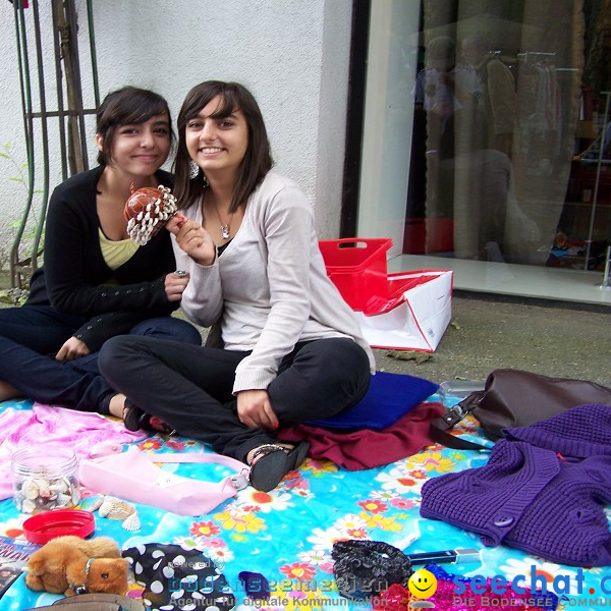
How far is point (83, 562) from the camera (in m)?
1.981
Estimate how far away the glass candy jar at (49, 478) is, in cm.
245.7
